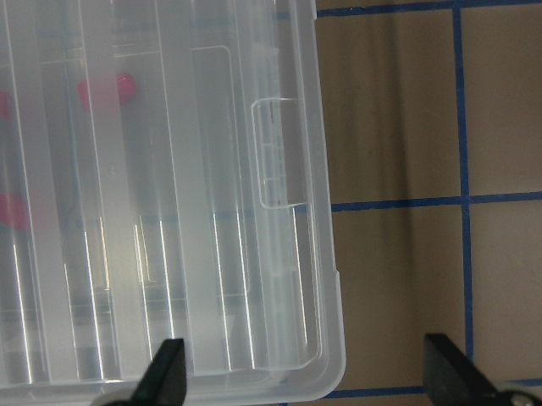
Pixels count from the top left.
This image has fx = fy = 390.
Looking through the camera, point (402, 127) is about 0.486 meters away.
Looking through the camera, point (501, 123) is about 0.484 meters away.
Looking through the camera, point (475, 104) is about 0.483 meters away.
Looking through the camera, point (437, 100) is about 0.484 meters away.
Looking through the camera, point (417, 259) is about 0.495 meters away.
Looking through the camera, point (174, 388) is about 0.130 meters away.
